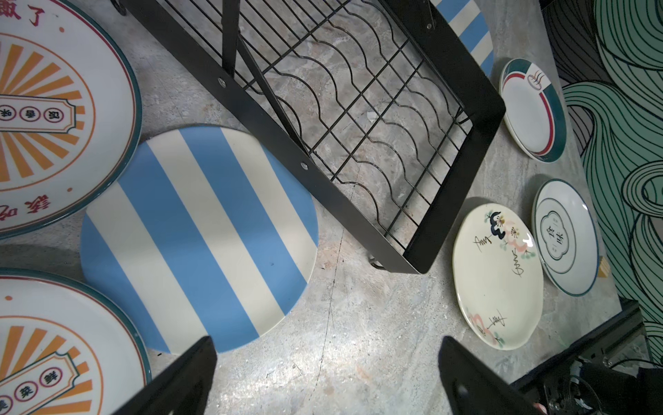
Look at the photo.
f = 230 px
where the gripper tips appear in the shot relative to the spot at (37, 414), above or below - above
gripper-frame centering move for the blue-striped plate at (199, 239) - left: 12.0 cm, then down: 3.3 cm
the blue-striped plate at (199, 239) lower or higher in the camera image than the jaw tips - higher
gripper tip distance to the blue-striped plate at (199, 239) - 17.8 cm
